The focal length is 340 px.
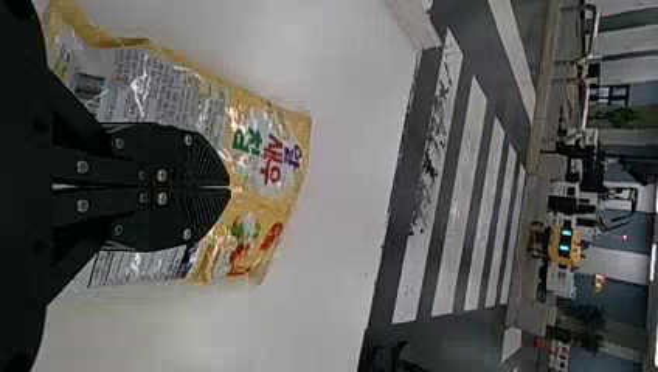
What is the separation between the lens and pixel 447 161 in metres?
2.825

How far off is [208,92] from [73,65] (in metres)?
0.081

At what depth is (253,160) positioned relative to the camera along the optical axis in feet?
0.928

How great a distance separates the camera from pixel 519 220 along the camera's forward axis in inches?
217.70

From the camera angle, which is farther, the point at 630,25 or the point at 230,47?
the point at 630,25

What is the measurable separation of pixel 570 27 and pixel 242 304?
880.6cm

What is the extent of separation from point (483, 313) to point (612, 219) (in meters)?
8.555

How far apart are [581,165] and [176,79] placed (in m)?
9.086

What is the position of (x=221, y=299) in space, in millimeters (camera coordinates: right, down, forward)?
(-114, 116, 338)

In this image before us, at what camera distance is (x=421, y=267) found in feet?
8.516

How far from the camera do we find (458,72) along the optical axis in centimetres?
285.6

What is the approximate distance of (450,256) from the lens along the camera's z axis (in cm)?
310.6

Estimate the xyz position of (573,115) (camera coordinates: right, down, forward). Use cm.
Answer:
(579.1, -167.8, 809.2)

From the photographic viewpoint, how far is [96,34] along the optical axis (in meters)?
0.211

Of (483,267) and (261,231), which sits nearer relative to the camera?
(261,231)

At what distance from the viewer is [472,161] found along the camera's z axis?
3.354 metres

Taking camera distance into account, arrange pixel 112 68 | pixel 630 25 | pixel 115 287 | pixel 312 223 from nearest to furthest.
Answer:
pixel 112 68 < pixel 115 287 < pixel 312 223 < pixel 630 25

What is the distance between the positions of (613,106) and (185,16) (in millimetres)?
14181

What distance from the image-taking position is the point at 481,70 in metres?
3.336

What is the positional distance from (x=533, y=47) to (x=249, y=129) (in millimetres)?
6295

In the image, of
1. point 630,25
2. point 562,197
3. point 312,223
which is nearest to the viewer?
point 312,223

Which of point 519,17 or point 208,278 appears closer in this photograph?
point 208,278

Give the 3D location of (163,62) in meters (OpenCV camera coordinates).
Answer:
(-0.115, -0.083, 0.226)
